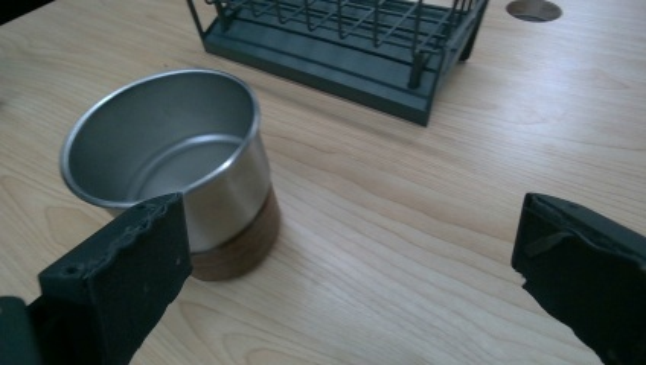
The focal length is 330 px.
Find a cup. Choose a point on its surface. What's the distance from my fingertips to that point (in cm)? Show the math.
Where the fingertips would meet: at (348, 201), depth ≈ 11.2 cm
Cup: at (165, 140), depth ≈ 17.4 cm
Forward = object depth − fingertip depth = 17.4 − 11.2 = 6.2 cm
Right of the fingertips ≈ -9.2 cm
Down from the fingertips ≈ -2.9 cm
Total distance = √(forward² + right² + down²) = √(6.2² + (-9.2)² + (-2.9)²) = 11.5 cm
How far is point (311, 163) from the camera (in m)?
0.23
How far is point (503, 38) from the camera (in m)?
0.30
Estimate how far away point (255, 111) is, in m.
0.13
